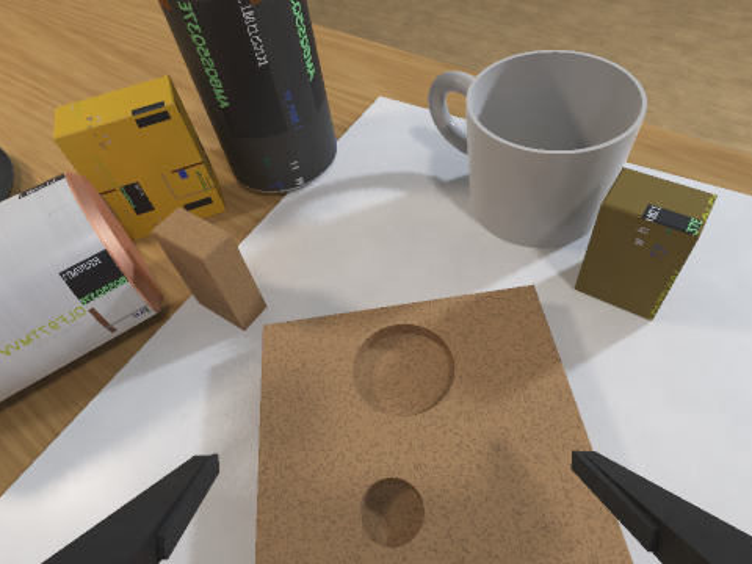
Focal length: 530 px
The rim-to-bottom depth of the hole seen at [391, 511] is 0.007 meters.
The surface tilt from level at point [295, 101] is 90°.
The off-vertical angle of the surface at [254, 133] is 0°.
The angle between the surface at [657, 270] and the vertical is 0°.
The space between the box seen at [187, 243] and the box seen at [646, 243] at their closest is 0.146 meters.
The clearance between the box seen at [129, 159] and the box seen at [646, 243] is 0.194 meters.
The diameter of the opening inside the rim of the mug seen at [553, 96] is 0.072 meters.
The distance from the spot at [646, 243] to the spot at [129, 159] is 0.239 meters.
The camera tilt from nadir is 37°.
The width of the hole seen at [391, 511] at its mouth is 0.023 meters.
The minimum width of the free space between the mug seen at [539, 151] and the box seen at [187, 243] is 0.114 meters.
